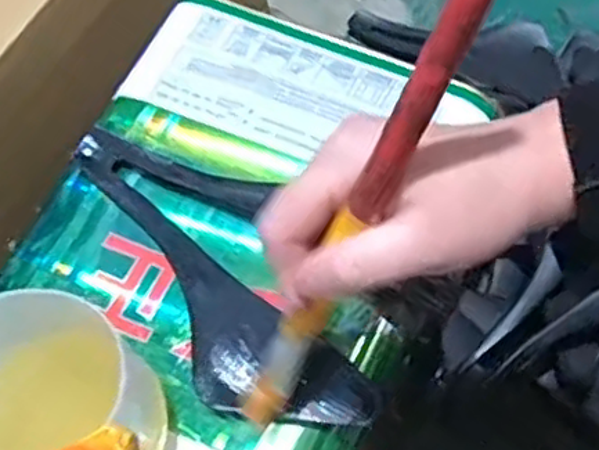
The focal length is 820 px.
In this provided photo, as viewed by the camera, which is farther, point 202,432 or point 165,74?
point 165,74

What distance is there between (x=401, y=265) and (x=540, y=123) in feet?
0.25

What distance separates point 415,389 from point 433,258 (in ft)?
1.07

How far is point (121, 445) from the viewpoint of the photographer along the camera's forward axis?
293mm

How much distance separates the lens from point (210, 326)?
0.45 metres

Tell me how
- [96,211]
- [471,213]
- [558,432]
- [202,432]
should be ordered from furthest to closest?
[558,432] > [96,211] > [202,432] > [471,213]

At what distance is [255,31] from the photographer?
1.790 ft

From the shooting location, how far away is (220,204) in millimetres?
485

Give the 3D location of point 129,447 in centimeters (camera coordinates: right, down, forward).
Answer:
(-5.9, 7.9, 29.6)

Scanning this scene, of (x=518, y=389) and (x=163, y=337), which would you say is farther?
(x=518, y=389)

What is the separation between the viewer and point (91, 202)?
0.50 meters

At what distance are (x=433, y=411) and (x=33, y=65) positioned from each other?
36.9 cm

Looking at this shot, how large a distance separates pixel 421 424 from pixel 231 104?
0.910ft

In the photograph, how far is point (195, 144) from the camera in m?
0.50

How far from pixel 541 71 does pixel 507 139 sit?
49.0 centimetres

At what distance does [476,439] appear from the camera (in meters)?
0.61

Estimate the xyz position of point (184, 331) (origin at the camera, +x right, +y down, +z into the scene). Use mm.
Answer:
(-61, 59, 460)

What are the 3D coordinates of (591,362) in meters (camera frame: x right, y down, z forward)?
(0.224, 0.105, 0.600)

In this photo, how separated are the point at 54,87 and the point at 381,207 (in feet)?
1.21

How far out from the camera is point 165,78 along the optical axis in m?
0.54

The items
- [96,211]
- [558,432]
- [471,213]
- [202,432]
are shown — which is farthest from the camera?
[558,432]

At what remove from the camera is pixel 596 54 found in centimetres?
75.3

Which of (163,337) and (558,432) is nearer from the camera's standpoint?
(163,337)
